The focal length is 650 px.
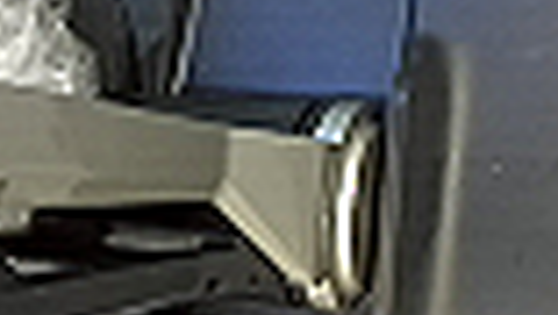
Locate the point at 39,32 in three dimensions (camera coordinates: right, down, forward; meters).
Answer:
(-0.117, -0.061, 0.328)

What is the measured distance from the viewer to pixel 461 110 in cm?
38.2

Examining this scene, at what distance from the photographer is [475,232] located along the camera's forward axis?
1.217 feet

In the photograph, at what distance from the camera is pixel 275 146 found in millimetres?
304

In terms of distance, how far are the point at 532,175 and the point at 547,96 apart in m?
0.046

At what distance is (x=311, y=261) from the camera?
0.331 meters

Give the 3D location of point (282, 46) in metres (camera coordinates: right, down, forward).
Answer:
(0.003, -0.080, 0.476)

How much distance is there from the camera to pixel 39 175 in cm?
17.5

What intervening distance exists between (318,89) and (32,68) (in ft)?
0.636

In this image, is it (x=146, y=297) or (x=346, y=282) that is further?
(x=346, y=282)

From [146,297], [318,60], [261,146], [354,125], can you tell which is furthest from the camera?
[318,60]

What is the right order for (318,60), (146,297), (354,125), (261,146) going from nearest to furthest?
1. (146,297)
2. (261,146)
3. (354,125)
4. (318,60)

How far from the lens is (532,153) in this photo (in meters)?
0.367

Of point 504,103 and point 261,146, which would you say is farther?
point 504,103

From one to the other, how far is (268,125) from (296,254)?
0.077 m

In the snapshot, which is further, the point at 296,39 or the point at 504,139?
the point at 296,39

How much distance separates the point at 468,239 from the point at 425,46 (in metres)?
0.120

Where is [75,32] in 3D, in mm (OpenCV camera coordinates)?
(-109, -67, 360)

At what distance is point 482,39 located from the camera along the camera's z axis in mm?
384

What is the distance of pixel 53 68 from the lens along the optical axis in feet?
1.123

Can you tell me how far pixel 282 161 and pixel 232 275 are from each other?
0.193 ft

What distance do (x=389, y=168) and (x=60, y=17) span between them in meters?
0.194

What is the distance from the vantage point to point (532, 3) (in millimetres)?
379
